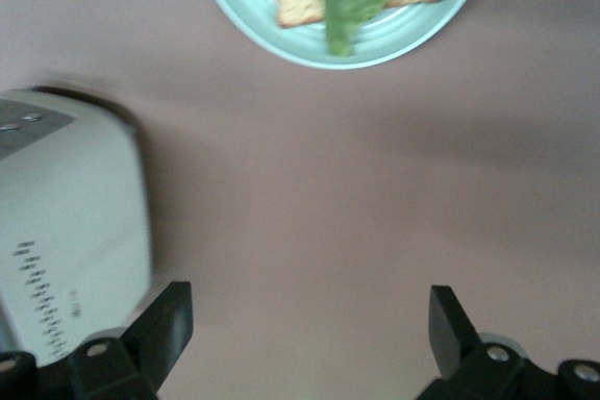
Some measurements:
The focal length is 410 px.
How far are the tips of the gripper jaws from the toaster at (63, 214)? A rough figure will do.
23 centimeters

